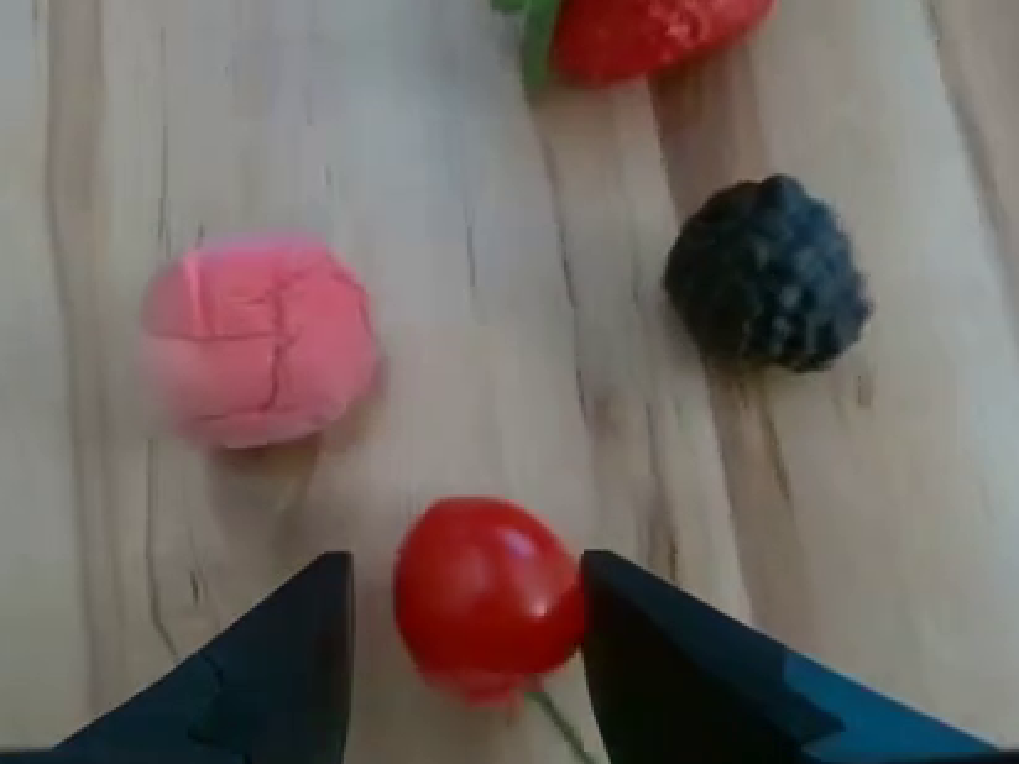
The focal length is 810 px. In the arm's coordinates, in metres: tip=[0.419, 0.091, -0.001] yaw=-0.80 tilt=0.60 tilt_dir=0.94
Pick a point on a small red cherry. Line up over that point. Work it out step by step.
Small red cherry: pixel (486, 594)
Where the gripper would land: (476, 586)
Error right in the picture ≈ 0.001 m
Error up in the picture ≈ -0.001 m
Picture right, in the arm's axes = (cos(yaw), sin(yaw)) = (cos(-0.80), sin(-0.80)) = (0.697, -0.717)
Picture up, in the arm's axes = (-sin(yaw), cos(yaw)) = (0.717, 0.697)
Move = error right × picture right + error up × picture up = 0.001 × (0.697, -0.717) + (-0.001) × (0.717, 0.697) = (0.000, -0.001) m
Goal = tip + move = (0.419, 0.091) + (0.000, -0.001) = (0.419, 0.090) m
Distance to move = √(0.000² + (-0.001)²) = 0.001 m
Lined up before the move (within 0.02 m)? 0.001 < 0.02, so yes
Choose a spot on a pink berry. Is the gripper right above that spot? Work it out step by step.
Pink berry: pixel (258, 339)
Where the gripper would land: (476, 586)
Error right in the picture ≈ -0.026 m
Error up in the picture ≈ 0.029 m
Picture right, in the arm's axes = (cos(yaw), sin(yaw)) = (cos(-0.80), sin(-0.80)) = (0.697, -0.717)
Picture up, in the arm's axes = (-sin(yaw), cos(yaw)) = (0.717, 0.697)
Move = error right × picture right + error up × picture up = -0.026 × (0.697, -0.717) + 0.029 × (0.717, 0.697) = (0.003, 0.039) m
Goal = tip + move = (0.419, 0.091) + (0.003, 0.039) = (0.422, 0.130) m
Distance to move = √(0.003² + 0.039²) = 0.039 m
Lined up (within 0.02 m)? 0.039 ≥ 0.02, so no
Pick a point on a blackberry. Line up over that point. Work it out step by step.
Blackberry: pixel (770, 268)
Where the gripper would land: (476, 586)
Error right in the picture ≈ 0.038 m
Error up in the picture ≈ 0.039 m
Picture right, in the arm's axes = (cos(yaw), sin(yaw)) = (cos(-0.80), sin(-0.80)) = (0.697, -0.717)
Picture up, in the arm's axes = (-sin(yaw), cos(yaw)) = (0.717, 0.697)
Move = error right × picture right + error up × picture up = 0.038 × (0.697, -0.717) + 0.039 × (0.717, 0.697) = (0.054, 0.000) m
Goal = tip + move = (0.419, 0.091) + (0.054, 0.000) = (0.473, 0.091) m
Distance to move = √(0.054² + 0.000²) = 0.054 m
Lined up before the move (within 0.02 m)? 0.054 ≥ 0.02, so no
